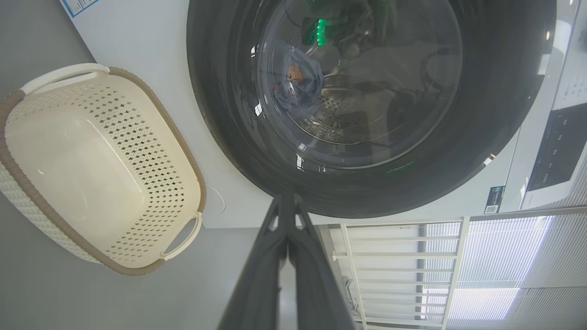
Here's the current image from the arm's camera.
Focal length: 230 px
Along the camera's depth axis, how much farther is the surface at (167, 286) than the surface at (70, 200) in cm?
13.4 cm
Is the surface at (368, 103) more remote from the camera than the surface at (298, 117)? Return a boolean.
false
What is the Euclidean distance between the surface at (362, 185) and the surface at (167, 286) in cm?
47.9 cm
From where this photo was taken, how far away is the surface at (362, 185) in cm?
39.5 cm
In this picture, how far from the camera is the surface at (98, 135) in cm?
40.7 cm
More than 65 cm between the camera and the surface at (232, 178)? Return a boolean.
false
